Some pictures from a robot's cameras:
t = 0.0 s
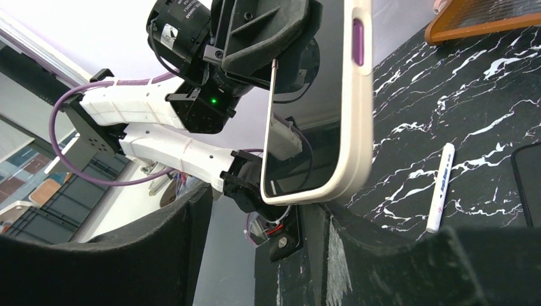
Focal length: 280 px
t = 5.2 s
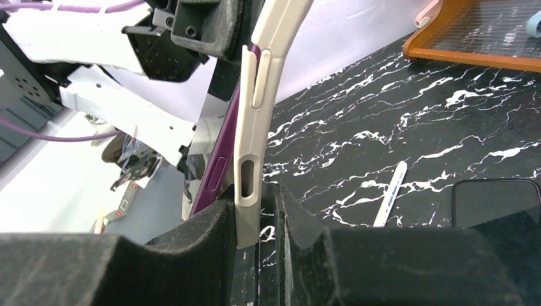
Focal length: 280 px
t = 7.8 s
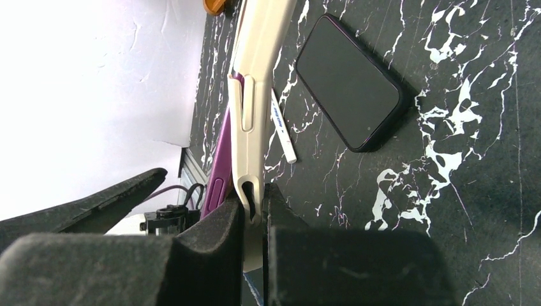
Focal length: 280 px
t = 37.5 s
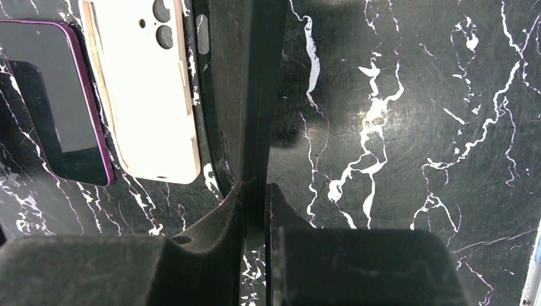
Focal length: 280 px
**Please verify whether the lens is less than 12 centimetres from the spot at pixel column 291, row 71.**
No.

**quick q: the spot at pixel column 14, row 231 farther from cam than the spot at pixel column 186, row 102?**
Yes.

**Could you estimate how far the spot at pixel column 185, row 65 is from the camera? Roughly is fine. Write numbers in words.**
Twenty centimetres.

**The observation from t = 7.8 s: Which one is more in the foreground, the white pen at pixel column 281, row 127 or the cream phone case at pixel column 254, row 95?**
The cream phone case.

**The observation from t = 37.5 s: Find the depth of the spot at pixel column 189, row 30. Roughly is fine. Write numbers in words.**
Nineteen centimetres.

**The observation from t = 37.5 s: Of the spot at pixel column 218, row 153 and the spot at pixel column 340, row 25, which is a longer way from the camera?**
The spot at pixel column 218, row 153.

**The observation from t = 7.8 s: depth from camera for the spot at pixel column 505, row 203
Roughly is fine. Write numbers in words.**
Eighteen centimetres.

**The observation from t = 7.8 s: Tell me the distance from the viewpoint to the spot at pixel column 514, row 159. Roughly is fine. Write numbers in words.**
Seventeen centimetres.

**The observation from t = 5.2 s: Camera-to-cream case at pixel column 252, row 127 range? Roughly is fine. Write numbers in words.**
Nine centimetres.

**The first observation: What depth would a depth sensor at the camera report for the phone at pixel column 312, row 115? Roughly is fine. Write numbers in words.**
Eleven centimetres.

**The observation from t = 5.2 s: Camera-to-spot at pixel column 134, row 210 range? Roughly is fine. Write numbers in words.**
Seventy-four centimetres.

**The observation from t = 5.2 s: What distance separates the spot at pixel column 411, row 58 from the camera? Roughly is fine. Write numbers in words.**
Fifty-two centimetres.

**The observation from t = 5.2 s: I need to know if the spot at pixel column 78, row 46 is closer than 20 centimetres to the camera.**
No.

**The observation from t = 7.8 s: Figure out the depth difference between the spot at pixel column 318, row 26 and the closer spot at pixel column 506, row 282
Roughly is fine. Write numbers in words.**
Thirteen centimetres.

